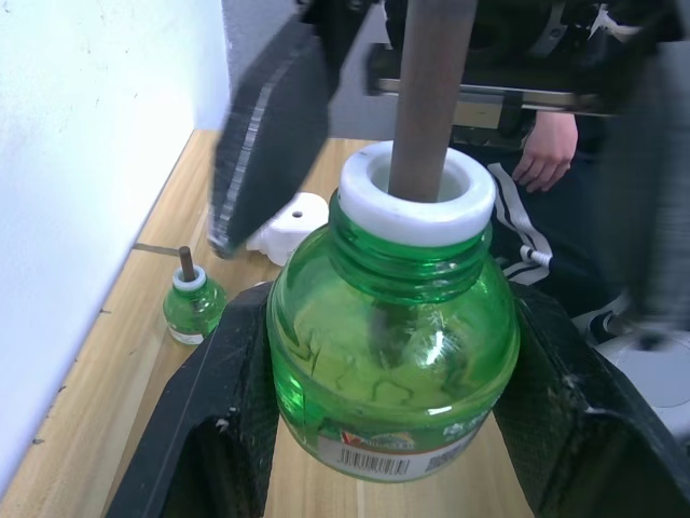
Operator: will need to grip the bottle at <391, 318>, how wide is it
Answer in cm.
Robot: 4.0 centimeters
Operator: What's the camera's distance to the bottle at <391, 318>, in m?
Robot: 0.061 meters
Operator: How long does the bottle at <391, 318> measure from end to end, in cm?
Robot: 5.7 centimeters
